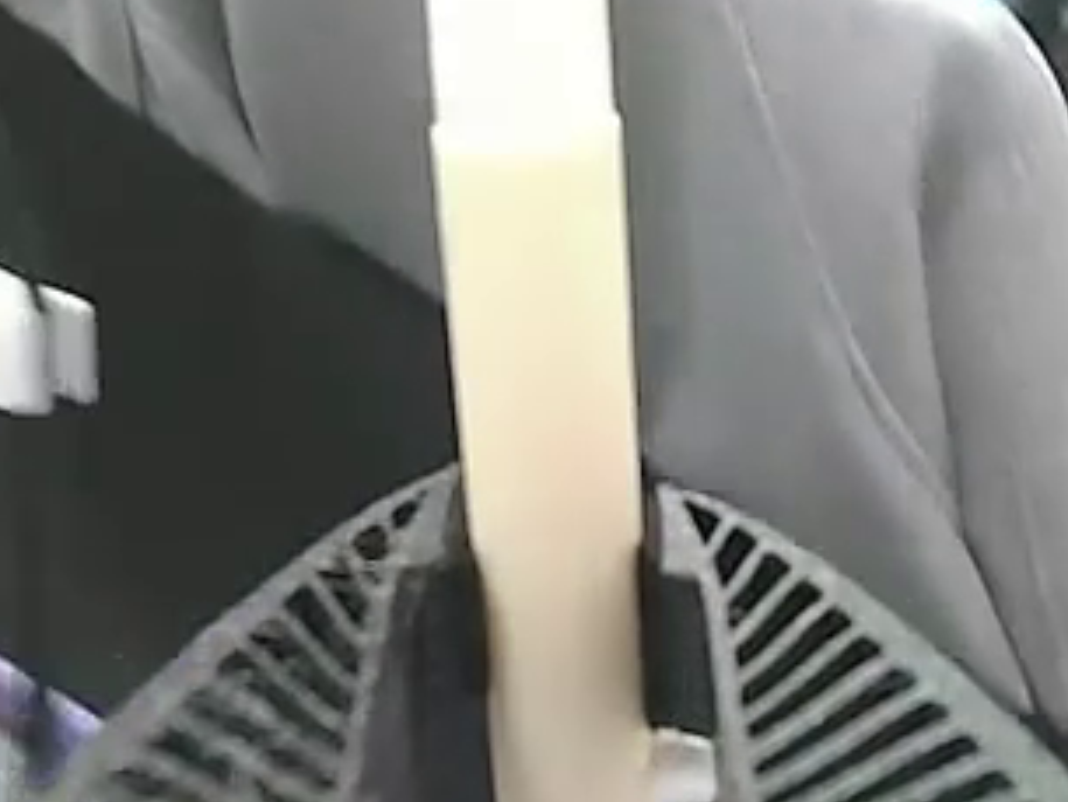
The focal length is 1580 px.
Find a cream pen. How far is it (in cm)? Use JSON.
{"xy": [526, 201], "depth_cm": 11.3}
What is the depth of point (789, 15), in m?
0.447
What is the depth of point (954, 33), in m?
0.421
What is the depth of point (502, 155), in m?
0.112
